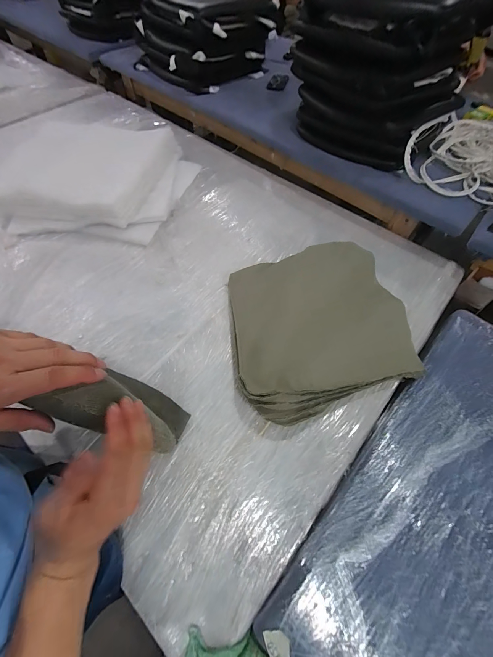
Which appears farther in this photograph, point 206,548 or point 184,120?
point 184,120

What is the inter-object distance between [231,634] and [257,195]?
1199 millimetres

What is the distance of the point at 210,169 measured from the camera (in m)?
1.158

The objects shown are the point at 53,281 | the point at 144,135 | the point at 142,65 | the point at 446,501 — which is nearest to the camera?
the point at 446,501

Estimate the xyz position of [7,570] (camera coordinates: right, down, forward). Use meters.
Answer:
(-0.221, 0.222, 0.267)

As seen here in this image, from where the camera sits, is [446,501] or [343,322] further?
[343,322]

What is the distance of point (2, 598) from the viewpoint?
10.19 inches

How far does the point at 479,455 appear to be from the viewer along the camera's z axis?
610mm

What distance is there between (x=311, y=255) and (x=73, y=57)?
217.6 centimetres

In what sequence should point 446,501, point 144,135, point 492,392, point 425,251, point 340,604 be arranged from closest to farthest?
point 340,604
point 446,501
point 492,392
point 425,251
point 144,135

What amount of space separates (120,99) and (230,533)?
200.7 cm

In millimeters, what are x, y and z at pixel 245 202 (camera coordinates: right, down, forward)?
(-2, -486, 1051)

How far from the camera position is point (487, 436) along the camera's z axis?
62.9 cm

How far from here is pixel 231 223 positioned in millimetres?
997

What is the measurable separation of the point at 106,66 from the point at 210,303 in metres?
1.650

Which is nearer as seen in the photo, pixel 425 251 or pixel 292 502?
pixel 292 502

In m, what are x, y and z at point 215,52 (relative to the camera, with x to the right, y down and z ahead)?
(-0.138, -1.217, 1.176)

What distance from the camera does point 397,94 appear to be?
2.621 ft

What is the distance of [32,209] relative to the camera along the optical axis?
36.30 inches

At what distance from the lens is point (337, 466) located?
612mm

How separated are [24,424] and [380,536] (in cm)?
61.4

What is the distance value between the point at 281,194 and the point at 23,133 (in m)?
1.273

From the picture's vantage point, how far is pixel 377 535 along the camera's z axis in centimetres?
54.2
